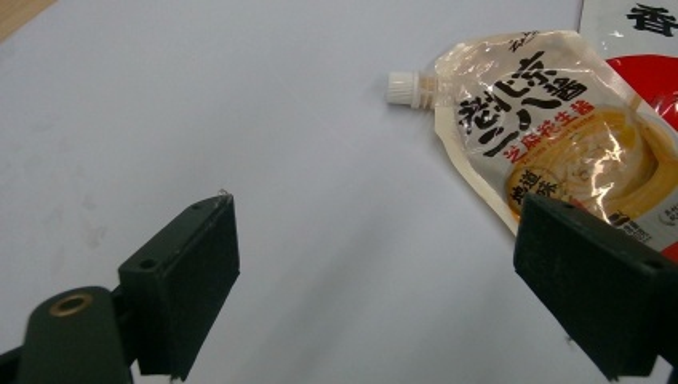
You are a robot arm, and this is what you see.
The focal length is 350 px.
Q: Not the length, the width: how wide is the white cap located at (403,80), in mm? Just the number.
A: 17
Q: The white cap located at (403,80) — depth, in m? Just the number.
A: 0.191
